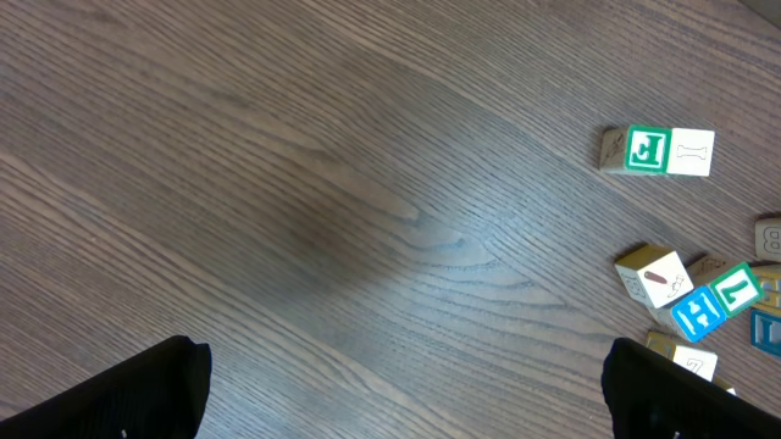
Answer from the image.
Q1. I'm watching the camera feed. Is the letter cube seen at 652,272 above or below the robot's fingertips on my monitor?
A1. above

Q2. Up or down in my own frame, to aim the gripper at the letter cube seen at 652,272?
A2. down

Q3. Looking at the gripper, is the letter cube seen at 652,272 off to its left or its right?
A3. right

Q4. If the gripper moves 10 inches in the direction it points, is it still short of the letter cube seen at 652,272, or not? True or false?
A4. false

